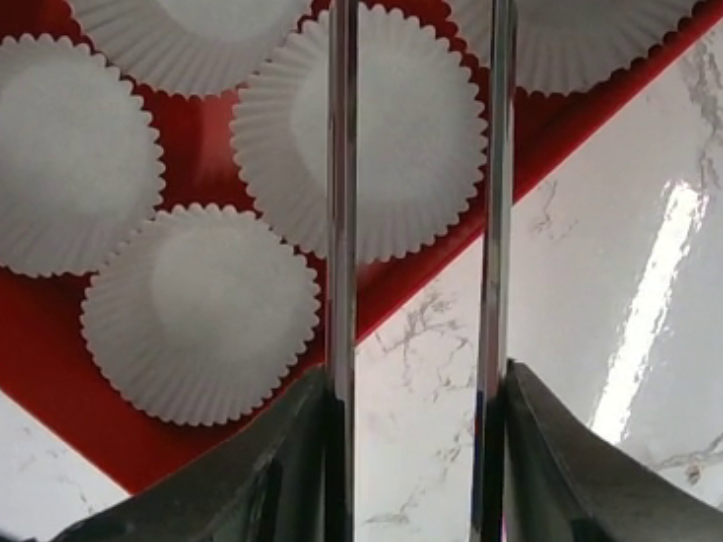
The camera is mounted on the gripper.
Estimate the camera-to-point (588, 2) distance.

219 mm.

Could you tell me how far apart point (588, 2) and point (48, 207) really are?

175 mm.

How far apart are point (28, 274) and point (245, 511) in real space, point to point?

202 mm.

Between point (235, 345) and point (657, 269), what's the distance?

149 mm.

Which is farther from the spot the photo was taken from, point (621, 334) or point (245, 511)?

Point (621, 334).

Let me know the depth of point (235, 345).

278 mm.

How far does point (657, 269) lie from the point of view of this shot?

256 mm.

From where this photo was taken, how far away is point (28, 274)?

258 mm.

